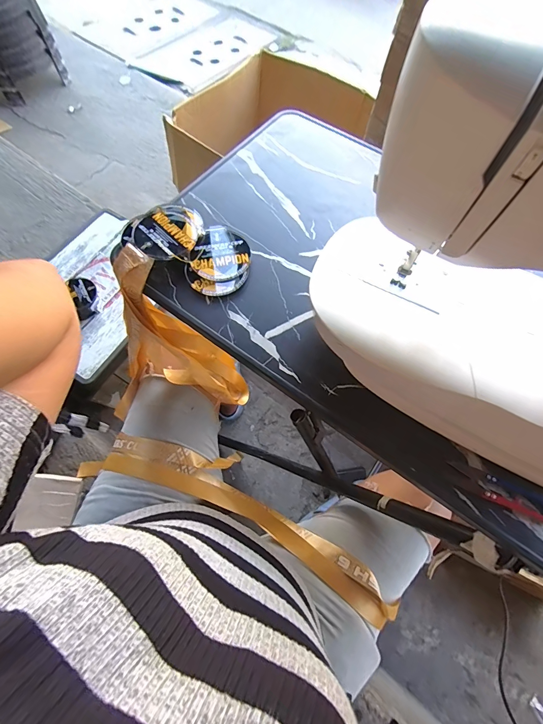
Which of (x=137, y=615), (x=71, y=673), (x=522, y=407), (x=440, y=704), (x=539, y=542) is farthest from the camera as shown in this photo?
(x=440, y=704)

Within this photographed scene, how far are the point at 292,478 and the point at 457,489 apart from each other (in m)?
0.717

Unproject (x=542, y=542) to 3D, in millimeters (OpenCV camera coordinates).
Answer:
(243, 162, 304)

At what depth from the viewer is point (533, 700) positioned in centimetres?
81.6

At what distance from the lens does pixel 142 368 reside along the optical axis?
575 mm

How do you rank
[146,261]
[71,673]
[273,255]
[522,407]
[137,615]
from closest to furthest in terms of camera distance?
[71,673] < [137,615] < [522,407] < [146,261] < [273,255]

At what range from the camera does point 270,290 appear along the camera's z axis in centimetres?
40.6

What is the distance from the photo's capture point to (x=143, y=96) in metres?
1.562

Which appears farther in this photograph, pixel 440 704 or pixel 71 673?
pixel 440 704

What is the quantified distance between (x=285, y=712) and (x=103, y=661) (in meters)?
0.098

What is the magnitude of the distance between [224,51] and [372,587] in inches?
105.73

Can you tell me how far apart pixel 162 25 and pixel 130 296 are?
8.569ft

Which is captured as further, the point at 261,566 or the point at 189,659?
the point at 261,566

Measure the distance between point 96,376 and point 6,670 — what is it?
0.584 meters

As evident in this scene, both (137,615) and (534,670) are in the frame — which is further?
(534,670)

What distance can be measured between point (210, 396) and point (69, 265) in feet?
1.577

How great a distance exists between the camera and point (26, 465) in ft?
0.721

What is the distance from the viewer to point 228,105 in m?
1.078

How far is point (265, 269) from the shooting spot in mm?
419

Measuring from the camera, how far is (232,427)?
104.0 cm

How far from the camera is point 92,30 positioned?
6.562 feet

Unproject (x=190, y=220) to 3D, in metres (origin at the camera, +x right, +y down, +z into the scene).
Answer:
(-0.100, -0.174, 0.419)

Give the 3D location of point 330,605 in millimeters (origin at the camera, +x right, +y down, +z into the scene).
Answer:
(80, 331, 461)
